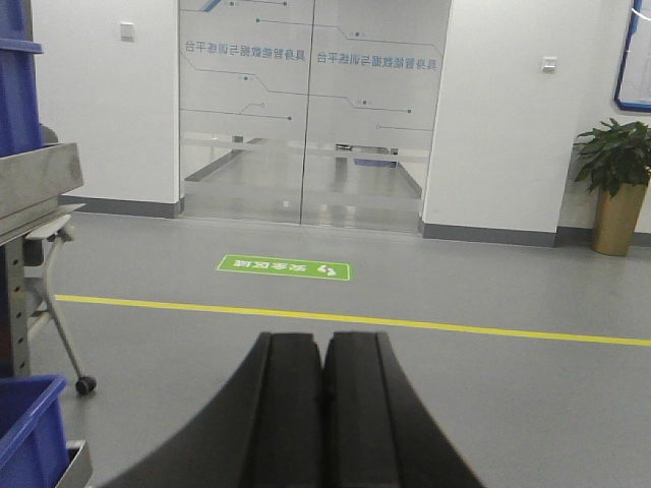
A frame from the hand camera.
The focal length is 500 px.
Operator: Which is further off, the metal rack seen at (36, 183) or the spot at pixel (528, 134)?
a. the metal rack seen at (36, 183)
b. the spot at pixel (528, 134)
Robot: b
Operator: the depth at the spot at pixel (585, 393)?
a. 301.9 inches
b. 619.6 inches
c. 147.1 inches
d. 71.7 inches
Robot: d
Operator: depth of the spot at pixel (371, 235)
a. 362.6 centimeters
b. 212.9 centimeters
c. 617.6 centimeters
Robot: a
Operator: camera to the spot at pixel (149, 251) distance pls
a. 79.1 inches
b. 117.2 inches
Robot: b
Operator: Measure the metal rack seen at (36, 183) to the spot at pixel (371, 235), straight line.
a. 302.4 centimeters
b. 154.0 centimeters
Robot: a
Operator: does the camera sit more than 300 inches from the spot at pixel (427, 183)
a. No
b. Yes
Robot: a
